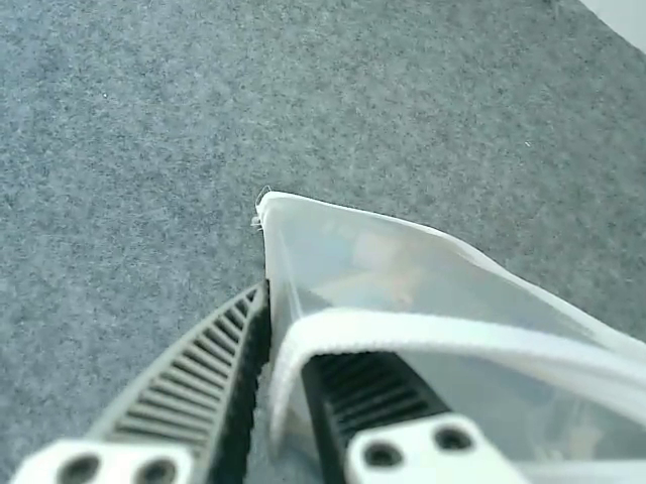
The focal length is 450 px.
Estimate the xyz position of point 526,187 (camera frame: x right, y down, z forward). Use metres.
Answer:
(0.134, -0.039, 0.300)

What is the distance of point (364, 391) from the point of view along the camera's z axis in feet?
0.290

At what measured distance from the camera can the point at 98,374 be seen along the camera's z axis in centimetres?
24.2

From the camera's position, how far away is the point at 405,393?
0.279ft

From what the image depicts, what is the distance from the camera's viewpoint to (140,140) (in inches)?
11.00

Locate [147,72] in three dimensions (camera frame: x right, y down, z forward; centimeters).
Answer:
(-11.2, -11.1, 29.2)

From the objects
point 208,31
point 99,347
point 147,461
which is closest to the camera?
point 147,461

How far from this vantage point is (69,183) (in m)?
0.268

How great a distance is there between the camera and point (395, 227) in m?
0.279

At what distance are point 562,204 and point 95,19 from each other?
0.328m

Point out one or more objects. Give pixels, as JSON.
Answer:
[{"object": "clear pouch", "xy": [404, 273]}]

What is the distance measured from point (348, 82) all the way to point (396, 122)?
42 millimetres

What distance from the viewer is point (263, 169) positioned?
0.930 ft

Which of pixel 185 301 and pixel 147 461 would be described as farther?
pixel 185 301

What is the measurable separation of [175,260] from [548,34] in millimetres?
310

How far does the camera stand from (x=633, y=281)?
0.951 feet

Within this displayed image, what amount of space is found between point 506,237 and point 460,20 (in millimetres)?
164

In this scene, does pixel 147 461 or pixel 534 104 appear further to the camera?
pixel 534 104
